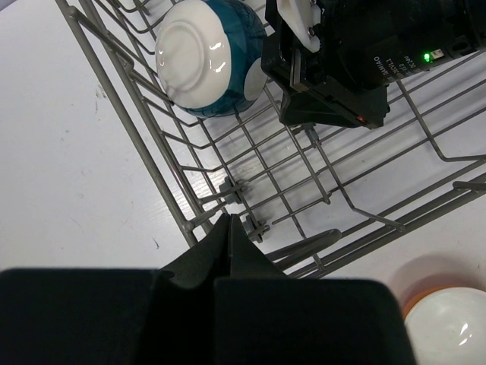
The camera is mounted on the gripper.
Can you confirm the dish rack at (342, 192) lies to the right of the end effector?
Yep
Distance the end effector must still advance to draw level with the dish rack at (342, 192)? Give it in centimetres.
Approximately 14.0cm
